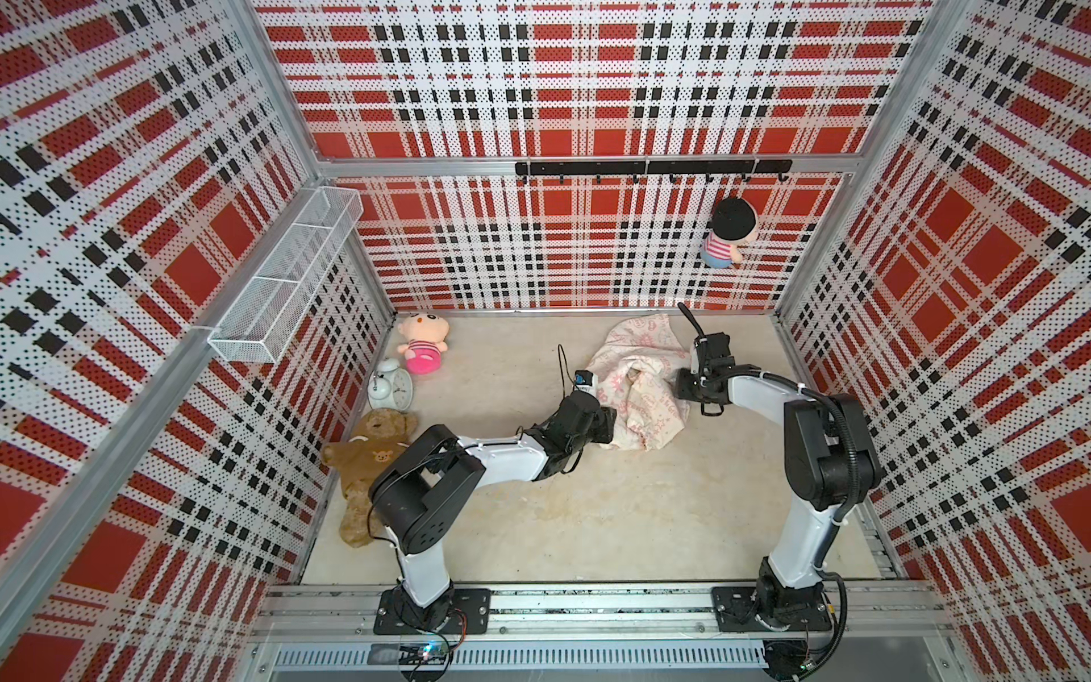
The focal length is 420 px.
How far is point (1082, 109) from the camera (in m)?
0.541
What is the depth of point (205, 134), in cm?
65.9
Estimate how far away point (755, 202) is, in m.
0.972
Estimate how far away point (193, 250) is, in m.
0.636
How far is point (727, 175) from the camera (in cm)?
96.1
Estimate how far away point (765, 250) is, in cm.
112.0
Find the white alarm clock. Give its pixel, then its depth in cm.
(391, 385), 94.5 cm
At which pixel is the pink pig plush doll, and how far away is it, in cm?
(427, 333), 111.1 cm
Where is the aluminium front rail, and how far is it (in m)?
(541, 633), 0.741 m
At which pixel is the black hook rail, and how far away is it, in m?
(671, 168), 0.890 m
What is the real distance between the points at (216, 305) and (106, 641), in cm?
45.2
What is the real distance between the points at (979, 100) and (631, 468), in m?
0.893
